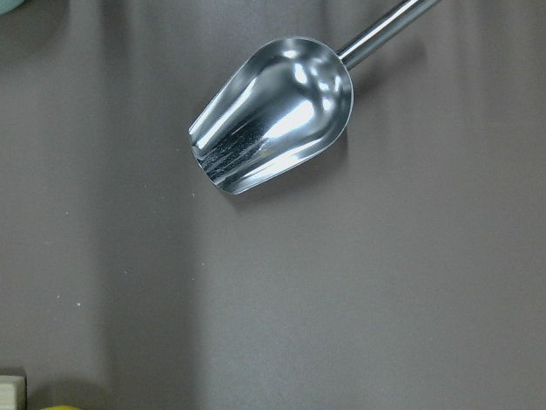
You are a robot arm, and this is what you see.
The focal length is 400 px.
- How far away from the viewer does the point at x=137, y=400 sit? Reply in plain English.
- From the viewpoint of this photo, the point at x=137, y=400 is 368 millimeters away.
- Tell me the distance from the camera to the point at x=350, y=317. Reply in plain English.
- The distance between the lens and the point at x=350, y=317 is 369 millimeters.
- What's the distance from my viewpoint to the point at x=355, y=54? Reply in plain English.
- The point at x=355, y=54 sits 324 millimeters from the camera.
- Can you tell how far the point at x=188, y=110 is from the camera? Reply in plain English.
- The distance between the lens and the point at x=188, y=110 is 364 millimeters.
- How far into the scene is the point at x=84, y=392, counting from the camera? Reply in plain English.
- Seen from the camera, the point at x=84, y=392 lies at a depth of 368 millimeters.
